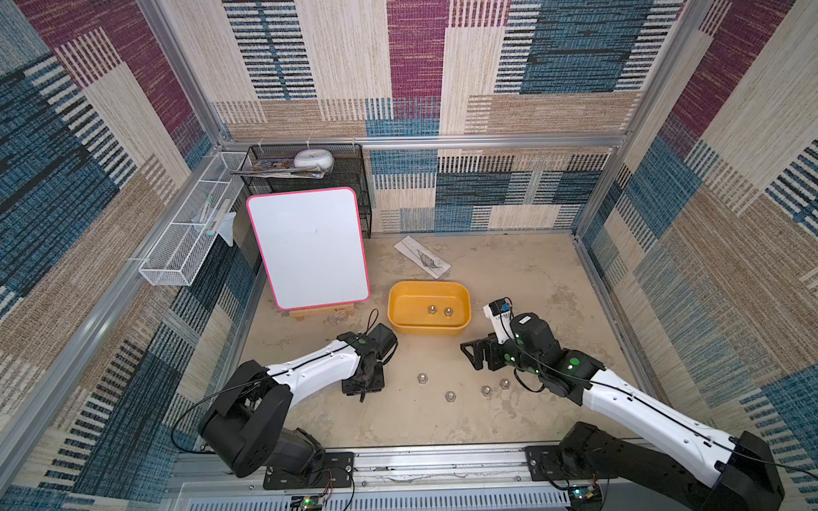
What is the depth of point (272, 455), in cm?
46.6
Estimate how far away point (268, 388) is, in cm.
47.4
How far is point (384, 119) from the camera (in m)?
0.917
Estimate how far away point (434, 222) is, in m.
1.227
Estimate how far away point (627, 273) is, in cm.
100.5
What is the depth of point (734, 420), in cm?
67.7
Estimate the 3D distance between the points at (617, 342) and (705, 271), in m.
0.319
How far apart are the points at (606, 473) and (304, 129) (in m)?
1.092
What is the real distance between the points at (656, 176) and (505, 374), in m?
0.675
